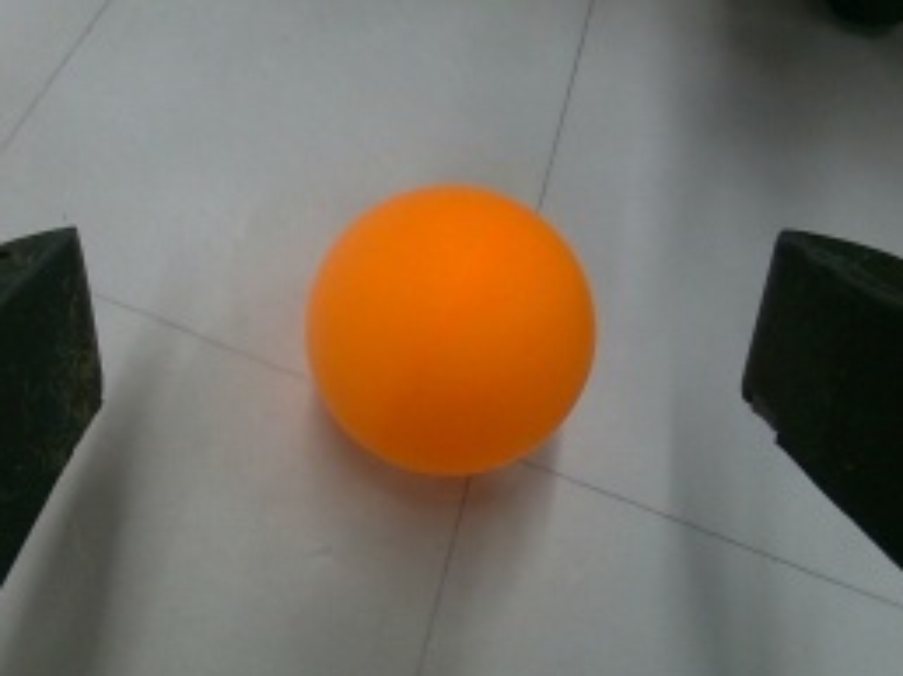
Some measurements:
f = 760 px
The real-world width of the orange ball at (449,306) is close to four centimetres.
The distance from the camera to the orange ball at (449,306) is nine centimetres.
